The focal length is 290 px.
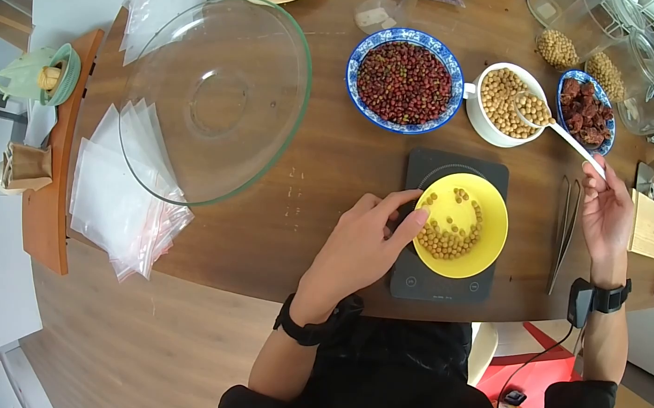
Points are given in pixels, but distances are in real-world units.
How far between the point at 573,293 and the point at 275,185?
1.366 ft

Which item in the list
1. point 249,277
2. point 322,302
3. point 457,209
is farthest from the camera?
point 249,277

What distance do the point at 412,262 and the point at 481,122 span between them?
19.9 centimetres

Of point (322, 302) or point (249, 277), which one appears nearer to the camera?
point (322, 302)

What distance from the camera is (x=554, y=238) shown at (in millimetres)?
341

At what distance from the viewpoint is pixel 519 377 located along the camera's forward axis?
0.62 metres

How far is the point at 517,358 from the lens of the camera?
55.3cm

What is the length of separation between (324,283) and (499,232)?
0.21 metres

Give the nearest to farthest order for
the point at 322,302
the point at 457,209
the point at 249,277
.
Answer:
the point at 322,302
the point at 457,209
the point at 249,277

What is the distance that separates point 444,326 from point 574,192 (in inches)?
12.21

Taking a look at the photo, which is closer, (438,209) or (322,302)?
(322,302)

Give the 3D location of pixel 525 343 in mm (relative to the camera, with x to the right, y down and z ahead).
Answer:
(917, 682, 1009)

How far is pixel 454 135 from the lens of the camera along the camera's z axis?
35.6 cm

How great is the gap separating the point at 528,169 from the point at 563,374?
807 mm

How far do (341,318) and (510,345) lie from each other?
4.012 feet

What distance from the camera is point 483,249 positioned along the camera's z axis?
1.026 feet

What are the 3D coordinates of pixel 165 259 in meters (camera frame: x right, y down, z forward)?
(-0.252, 0.084, 0.389)

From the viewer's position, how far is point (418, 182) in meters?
0.34

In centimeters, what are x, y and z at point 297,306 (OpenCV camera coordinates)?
(-3.2, 10.4, 28.0)

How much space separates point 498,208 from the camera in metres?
0.29

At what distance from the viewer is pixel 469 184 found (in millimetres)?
325

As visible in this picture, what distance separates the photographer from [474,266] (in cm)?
30.2
